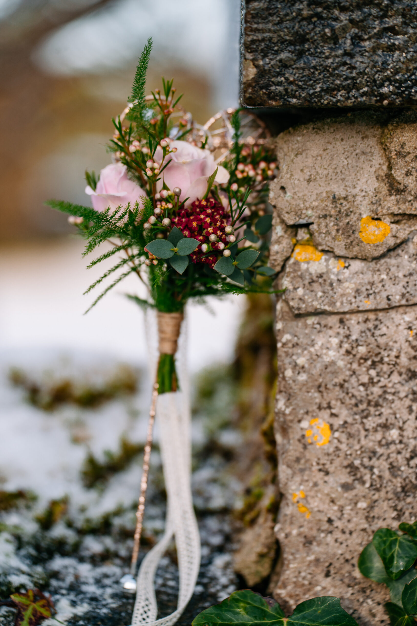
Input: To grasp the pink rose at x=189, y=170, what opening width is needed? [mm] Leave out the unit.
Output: 49
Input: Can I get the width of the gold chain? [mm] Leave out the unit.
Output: 4
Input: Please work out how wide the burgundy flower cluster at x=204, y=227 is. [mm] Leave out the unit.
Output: 43
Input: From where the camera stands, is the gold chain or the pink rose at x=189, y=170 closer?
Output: pink rose
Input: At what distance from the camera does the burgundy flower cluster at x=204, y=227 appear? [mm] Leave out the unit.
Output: 298
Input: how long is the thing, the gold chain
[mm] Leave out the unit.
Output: 151
